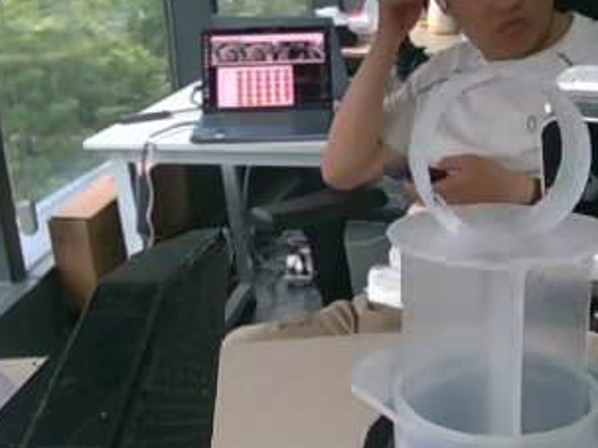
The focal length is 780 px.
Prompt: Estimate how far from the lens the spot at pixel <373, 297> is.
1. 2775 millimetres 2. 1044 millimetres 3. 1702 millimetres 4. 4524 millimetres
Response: 2

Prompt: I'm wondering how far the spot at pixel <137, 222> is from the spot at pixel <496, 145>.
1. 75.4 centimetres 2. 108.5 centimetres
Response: 1

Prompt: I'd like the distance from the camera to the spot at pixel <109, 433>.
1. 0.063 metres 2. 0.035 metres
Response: 1

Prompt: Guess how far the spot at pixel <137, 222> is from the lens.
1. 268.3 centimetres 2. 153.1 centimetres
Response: 2

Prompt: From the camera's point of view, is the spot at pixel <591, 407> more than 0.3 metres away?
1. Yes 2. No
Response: 2

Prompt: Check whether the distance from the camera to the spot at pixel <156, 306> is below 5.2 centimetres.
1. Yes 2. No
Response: 2

